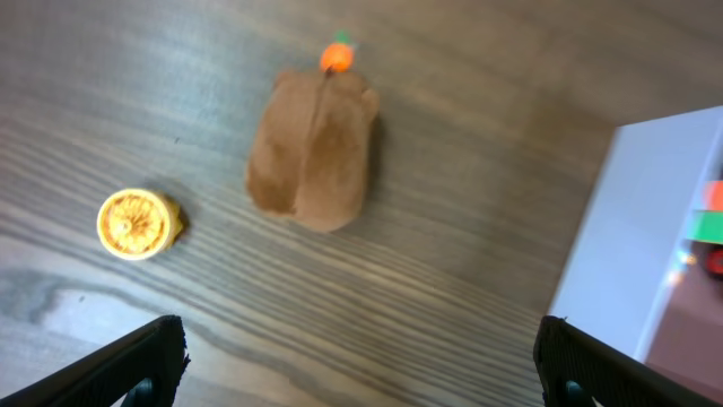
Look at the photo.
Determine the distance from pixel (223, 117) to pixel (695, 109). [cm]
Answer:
41 cm
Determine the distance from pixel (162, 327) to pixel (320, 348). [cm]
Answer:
24 cm
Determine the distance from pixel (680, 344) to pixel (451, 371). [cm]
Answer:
22 cm
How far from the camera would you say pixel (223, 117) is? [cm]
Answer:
29 cm
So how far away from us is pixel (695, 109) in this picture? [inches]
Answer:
13 in
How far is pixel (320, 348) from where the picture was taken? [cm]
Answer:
30 cm
